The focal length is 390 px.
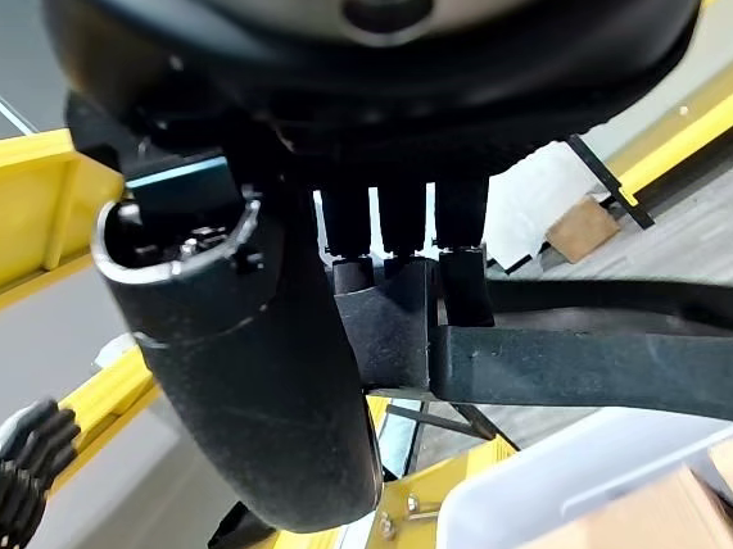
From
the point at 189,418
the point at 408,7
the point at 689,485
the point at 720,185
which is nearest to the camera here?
the point at 408,7

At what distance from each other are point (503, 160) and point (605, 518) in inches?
21.32

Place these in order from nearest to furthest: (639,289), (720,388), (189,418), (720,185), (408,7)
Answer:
(408,7) < (189,418) < (720,388) < (639,289) < (720,185)

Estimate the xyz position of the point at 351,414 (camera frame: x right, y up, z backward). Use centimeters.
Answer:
(-0.4, -3.4, -9.2)

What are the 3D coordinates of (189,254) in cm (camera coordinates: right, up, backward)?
(-2.9, 0.3, -6.2)

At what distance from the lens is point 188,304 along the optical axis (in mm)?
63

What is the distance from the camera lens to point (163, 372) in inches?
2.83

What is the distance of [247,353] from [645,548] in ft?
1.743

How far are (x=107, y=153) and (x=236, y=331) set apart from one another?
0.036m

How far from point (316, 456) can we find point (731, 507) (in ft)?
1.742

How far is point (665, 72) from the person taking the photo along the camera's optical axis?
0.065 meters

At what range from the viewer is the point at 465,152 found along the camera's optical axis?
0.078 metres

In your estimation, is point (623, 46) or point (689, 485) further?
point (689, 485)

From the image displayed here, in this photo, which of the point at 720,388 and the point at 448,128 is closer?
the point at 448,128

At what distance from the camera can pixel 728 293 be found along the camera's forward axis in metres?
0.161

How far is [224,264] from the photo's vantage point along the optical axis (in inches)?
2.41

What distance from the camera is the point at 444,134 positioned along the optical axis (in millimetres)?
67

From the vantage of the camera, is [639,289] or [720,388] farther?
[639,289]

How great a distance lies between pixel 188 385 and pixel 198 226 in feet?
0.099

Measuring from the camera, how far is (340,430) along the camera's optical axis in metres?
0.090

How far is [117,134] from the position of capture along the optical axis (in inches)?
2.41

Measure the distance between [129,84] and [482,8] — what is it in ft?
0.151

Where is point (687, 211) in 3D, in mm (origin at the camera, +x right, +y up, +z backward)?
(1024, 202, -1268)
